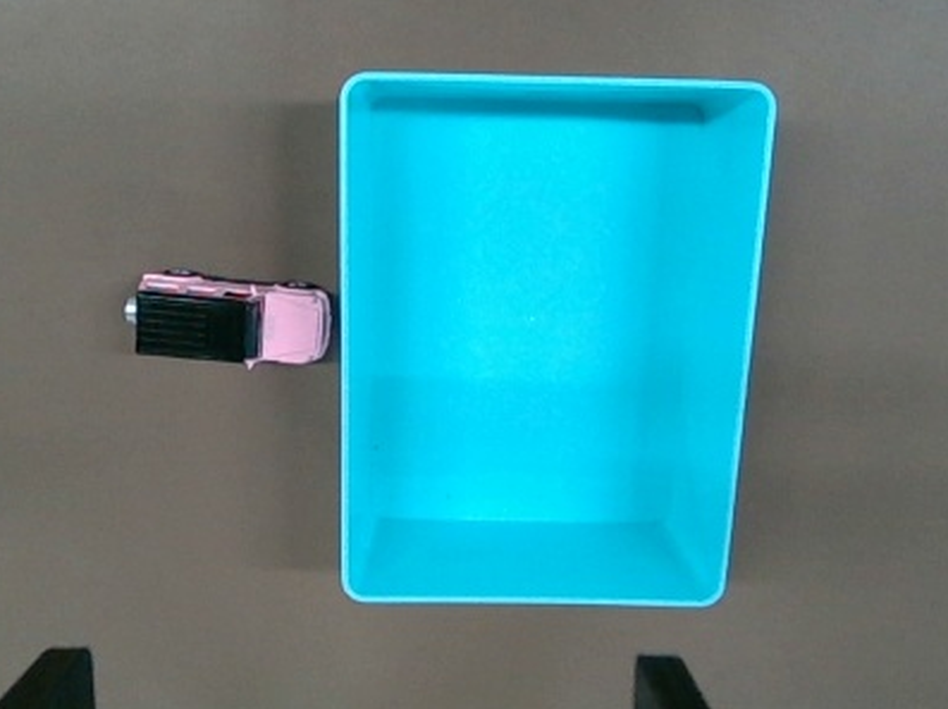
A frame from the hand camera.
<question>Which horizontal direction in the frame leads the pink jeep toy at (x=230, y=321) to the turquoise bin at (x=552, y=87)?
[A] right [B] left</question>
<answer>A</answer>
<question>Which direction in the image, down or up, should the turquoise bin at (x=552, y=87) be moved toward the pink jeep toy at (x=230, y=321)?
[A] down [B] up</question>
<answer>A</answer>
